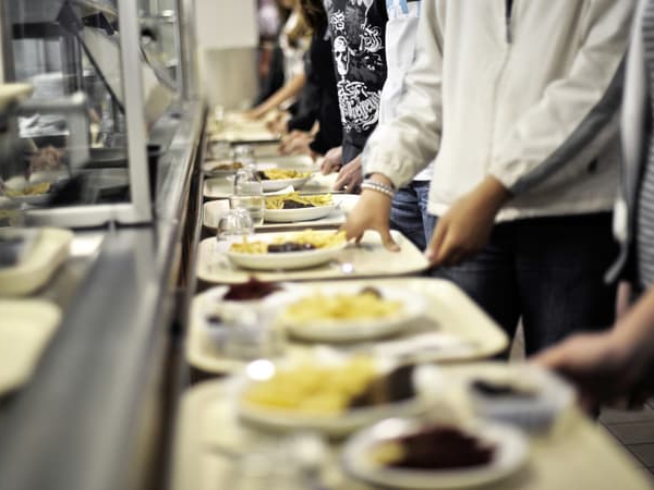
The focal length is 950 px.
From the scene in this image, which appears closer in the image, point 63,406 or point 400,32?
point 63,406

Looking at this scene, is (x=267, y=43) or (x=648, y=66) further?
(x=267, y=43)

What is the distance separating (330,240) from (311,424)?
109cm

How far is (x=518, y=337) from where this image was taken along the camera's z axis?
4.64 metres

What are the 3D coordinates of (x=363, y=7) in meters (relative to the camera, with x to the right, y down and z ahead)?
(0.13, -0.83, 3.32)

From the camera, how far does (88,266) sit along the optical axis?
167 centimetres

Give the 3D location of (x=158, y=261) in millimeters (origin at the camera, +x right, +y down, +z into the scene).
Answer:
(-294, 30, 1661)

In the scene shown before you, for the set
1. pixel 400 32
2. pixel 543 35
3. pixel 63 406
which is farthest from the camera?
pixel 400 32

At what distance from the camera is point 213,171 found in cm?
391

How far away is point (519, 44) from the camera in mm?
2015

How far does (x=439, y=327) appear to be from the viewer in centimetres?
157

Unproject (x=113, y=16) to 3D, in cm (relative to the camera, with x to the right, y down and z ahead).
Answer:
(-49, -52, 218)

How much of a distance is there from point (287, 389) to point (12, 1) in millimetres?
1228

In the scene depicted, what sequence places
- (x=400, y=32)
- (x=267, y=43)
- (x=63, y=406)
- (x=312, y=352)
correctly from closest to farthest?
(x=63, y=406) < (x=312, y=352) < (x=400, y=32) < (x=267, y=43)

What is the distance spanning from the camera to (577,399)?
4.15ft

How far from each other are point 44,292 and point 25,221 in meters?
0.46

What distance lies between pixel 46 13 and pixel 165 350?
1061 mm

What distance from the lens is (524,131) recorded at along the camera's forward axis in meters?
1.93

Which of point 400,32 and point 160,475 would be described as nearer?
point 160,475

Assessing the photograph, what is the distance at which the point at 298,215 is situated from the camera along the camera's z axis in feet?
8.94

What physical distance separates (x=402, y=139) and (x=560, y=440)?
1.23 m

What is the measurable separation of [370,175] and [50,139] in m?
0.75

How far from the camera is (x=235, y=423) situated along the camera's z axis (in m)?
1.18
